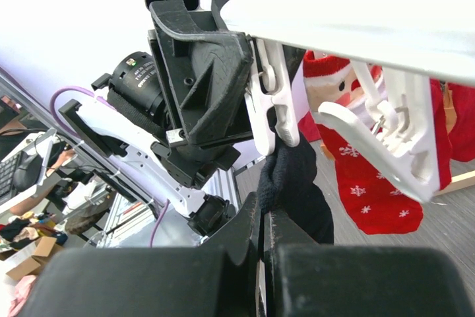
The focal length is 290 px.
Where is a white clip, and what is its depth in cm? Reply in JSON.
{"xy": [262, 102], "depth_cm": 12.6}
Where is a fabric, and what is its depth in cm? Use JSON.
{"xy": [289, 191], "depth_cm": 12.8}
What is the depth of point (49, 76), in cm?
71.2
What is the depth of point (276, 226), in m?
0.095
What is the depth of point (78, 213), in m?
1.412
